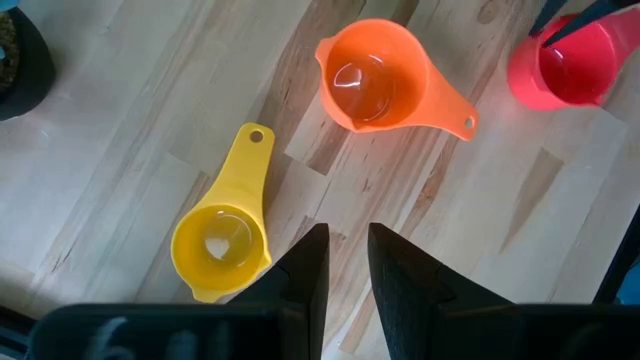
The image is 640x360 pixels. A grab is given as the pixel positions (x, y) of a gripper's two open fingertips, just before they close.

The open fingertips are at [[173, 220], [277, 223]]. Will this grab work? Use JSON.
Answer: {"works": true}

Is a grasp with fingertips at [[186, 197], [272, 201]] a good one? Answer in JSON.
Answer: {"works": true}

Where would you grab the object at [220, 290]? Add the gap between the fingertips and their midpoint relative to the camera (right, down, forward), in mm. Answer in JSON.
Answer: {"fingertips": [[177, 205], [277, 206]], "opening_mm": 84, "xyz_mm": [-80, 20, 277]}

